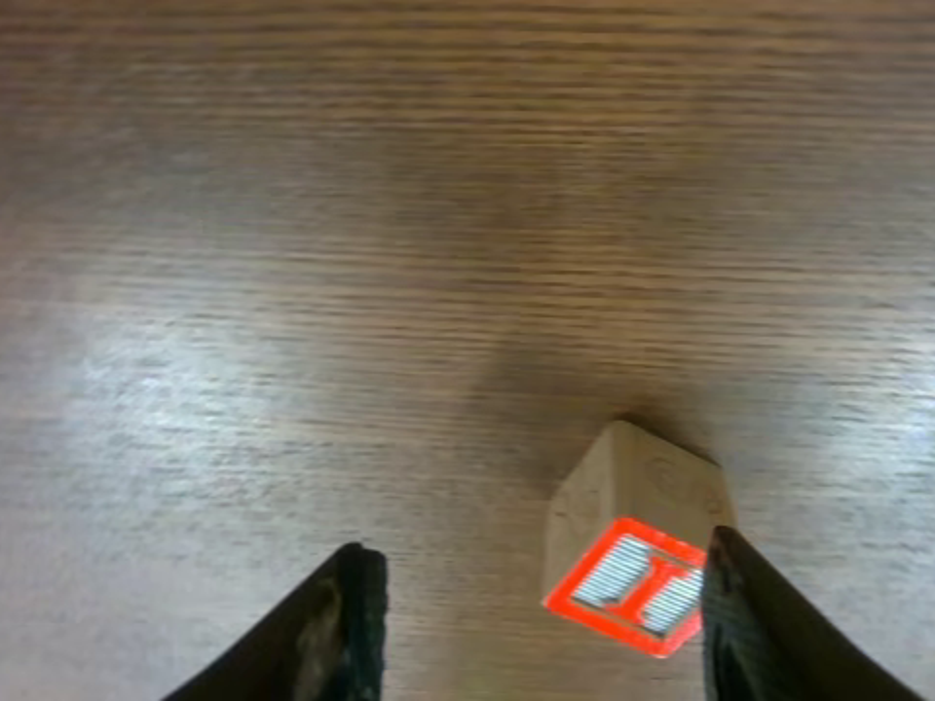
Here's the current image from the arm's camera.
**Question:** What distance is the block from the robot's fingertips, in centimetres? Roughly is fine.
**Answer:** 3 centimetres.

